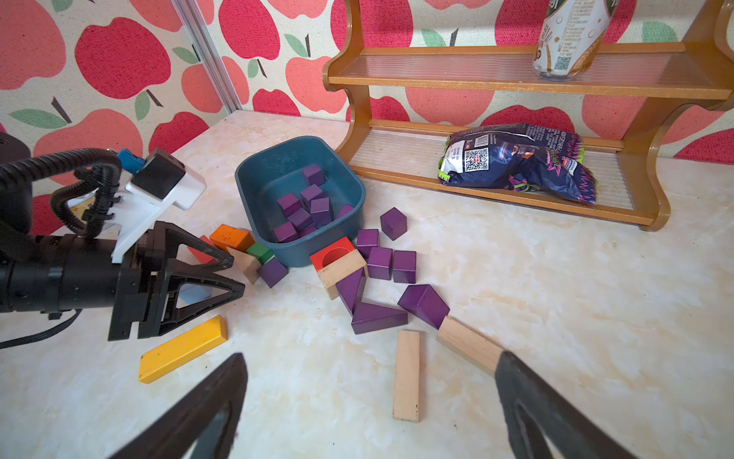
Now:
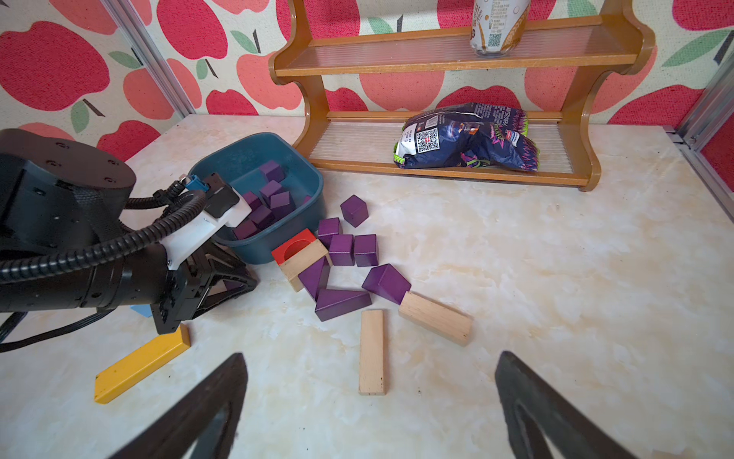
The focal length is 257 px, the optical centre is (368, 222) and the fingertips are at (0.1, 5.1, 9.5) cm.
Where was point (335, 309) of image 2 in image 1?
[370, 324]
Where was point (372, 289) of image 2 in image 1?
[409, 308]
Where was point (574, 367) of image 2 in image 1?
[631, 428]
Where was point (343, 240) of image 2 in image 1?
[382, 253]
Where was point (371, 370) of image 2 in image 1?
[406, 394]
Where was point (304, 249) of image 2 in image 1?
[342, 258]
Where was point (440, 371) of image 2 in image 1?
[478, 407]
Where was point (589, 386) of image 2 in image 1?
[650, 454]
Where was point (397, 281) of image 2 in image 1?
[436, 304]
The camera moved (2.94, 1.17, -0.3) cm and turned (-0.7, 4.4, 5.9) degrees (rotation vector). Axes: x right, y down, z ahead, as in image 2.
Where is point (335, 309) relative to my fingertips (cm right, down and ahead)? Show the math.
Match in image 1: (370, 324)
Lens distortion: small
Corrected for the turn = (370, 324) rotated by (0.7, -4.4, -5.9) degrees = (361, 321)
Disparity in x = 361 - 335 = 26 px
Pixels from centre = 361 - 368 = -7 px
Depth = (focal length * move right - pixels from centre * move ahead) / disparity = (257 * 2.94 - (-7) * (-0.3)) / 26 = (755.58 - 2.1) / 26 = 753.48 / 26 = 29.0 cm
Right of the camera: about -3.7 cm
Down from the camera: about 9.2 cm
Offset = (right, down, depth) - fingertips = (-3.7, 9.2, 29.0) - (0.1, 5.1, 9.5) = (-3.8, 4.1, 19.5) cm
Between the fingers? no
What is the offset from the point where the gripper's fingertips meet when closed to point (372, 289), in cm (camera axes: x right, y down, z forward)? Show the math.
Match in image 1: (409, 308)
Lens distortion: small
Corrected for the turn = (409, 308) rotated by (0.7, -4.4, -5.9) degrees = (397, 300)
Disparity in x = 397 - 372 = 25 px
Pixels from centre = 397 - 368 = 29 px
Depth = (focal length * move right - pixels from centre * move ahead) / disparity = (257 * 2.94 - 29 * (-0.3)) / 25 = (755.58 - (-8.7)) / 25 = 764.28 / 25 = 30.6 cm
Right of the camera: about 0.5 cm
Down from the camera: about 7.5 cm
Offset = (right, down, depth) - fingertips = (0.5, 7.5, 30.6) - (0.1, 5.1, 9.5) = (0.4, 2.4, 21.1) cm
Between the fingers? no
